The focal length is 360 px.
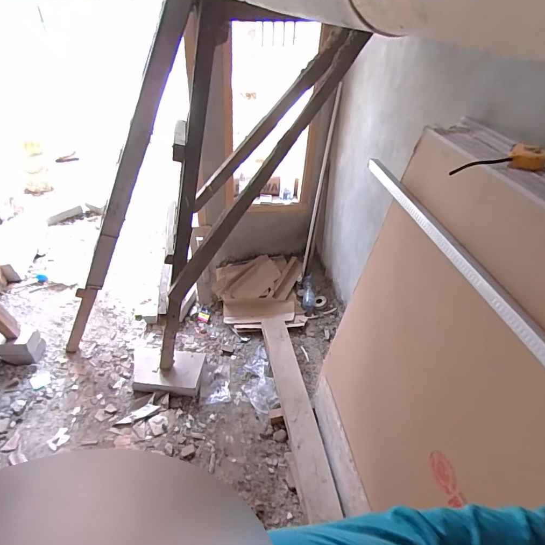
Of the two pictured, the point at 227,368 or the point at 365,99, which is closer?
the point at 365,99

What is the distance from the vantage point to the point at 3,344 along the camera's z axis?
1.795 m

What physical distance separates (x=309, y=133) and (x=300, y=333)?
1.067m

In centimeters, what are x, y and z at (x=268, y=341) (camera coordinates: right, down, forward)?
(-1.9, 33.4, 175.1)

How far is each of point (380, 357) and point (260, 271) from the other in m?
1.076

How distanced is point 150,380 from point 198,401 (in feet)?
0.810

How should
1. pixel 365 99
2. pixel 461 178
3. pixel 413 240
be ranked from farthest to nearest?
pixel 365 99 > pixel 413 240 > pixel 461 178

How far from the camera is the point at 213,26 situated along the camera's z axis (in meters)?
1.118

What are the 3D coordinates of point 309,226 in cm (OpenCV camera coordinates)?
(22.2, -27.9, 219.8)

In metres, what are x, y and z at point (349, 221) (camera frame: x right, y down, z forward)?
(0.386, -0.255, 1.805)

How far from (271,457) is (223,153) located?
1466 millimetres

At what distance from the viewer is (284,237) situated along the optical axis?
2.251m

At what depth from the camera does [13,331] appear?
178.5cm

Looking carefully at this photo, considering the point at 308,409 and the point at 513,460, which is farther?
the point at 308,409

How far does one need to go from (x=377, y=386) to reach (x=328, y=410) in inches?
14.15

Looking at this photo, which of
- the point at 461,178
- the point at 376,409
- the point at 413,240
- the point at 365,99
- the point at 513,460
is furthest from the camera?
the point at 365,99

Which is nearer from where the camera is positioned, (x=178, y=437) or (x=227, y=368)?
(x=178, y=437)

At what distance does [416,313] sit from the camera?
40.58 inches

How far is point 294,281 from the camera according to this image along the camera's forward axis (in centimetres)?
218.2

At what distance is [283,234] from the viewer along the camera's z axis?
2246 mm

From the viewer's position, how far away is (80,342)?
6.129 feet

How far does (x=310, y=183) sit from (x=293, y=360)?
3.297ft

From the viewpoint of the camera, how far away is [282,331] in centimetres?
185.7
